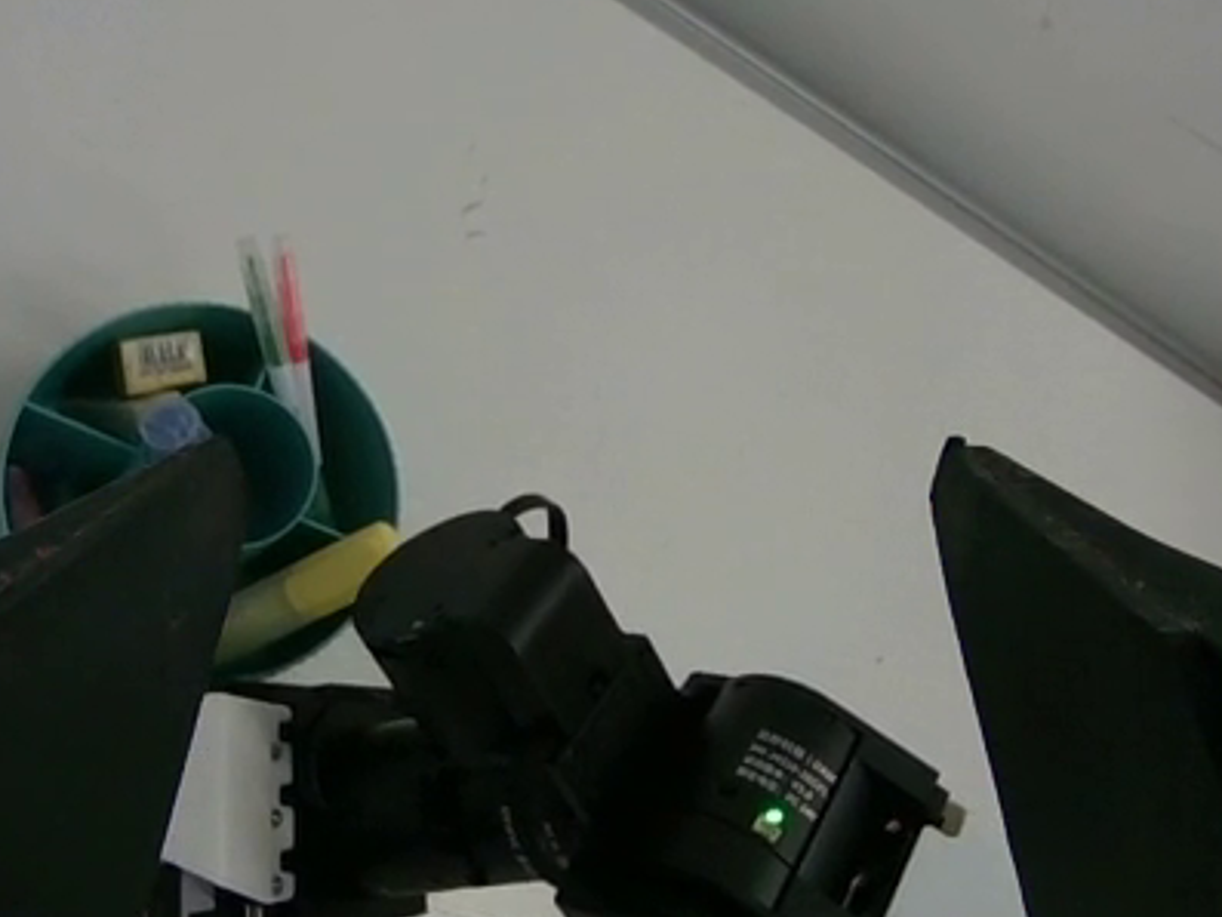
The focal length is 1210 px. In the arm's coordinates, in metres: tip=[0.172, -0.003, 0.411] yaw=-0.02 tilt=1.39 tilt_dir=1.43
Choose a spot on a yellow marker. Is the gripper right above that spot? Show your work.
Yellow marker: at (309, 586)
Going straight down, the gripper lands at: (15, 801)
Offset right in the image ~ 0.075 m
Offset up in the image ~ 0.074 m
Image right, in the arm's axes = (cos(yaw), sin(yaw)) = (cos(-0.02), sin(-0.02)) = (1.000, -0.020)
Image up, in the arm's axes = (-sin(yaw), cos(yaw)) = (0.020, 1.000)
Move = offset right * image right + offset up * image up = 0.075 * (1.000, -0.020) + 0.074 * (0.020, 1.000) = (0.076, 0.072) m
Target = tip + move = (0.172, -0.003) + (0.076, 0.072) = (0.248, 0.069) m
Distance to move = sqrt(0.076**2 + 0.072**2) = 0.105 m
Lined up (within 0.02 m)? 0.105 >= 0.02, so no
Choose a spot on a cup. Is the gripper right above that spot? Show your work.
Cup: at (358, 444)
Going straight down, the gripper lands at: (15, 801)
Offset right in the image ~ 0.092 m
Offset up in the image ~ 0.139 m
Image right, in the arm's axes = (cos(yaw), sin(yaw)) = (cos(-0.02), sin(-0.02)) = (1.000, -0.020)
Image up, in the arm's axes = (-sin(yaw), cos(yaw)) = (0.020, 1.000)
Move = offset right * image right + offset up * image up = 0.092 * (1.000, -0.020) + 0.139 * (0.020, 1.000) = (0.095, 0.137) m
Target = tip + move = (0.172, -0.003) + (0.095, 0.137) = (0.267, 0.134) m
Distance to move = sqrt(0.095**2 + 0.137**2) = 0.167 m
Lined up (within 0.02 m)? 0.167 >= 0.02, so no
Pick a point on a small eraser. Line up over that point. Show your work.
Small eraser: at (167, 364)
Going straight down, the gripper lands at: (15, 801)
Offset right in the image ~ 0.012 m
Offset up in the image ~ 0.157 m
Image right, in the arm's axes = (cos(yaw), sin(yaw)) = (cos(-0.02), sin(-0.02)) = (1.000, -0.020)
Image up, in the arm's axes = (-sin(yaw), cos(yaw)) = (0.020, 1.000)
Move = offset right * image right + offset up * image up = 0.012 * (1.000, -0.020) + 0.157 * (0.020, 1.000) = (0.015, 0.157) m
Target = tip + move = (0.172, -0.003) + (0.015, 0.157) = (0.187, 0.154) m
Distance to move = sqrt(0.015**2 + 0.157**2) = 0.158 m
Lined up before moving (within 0.02 m)? 0.158 >= 0.02, so no
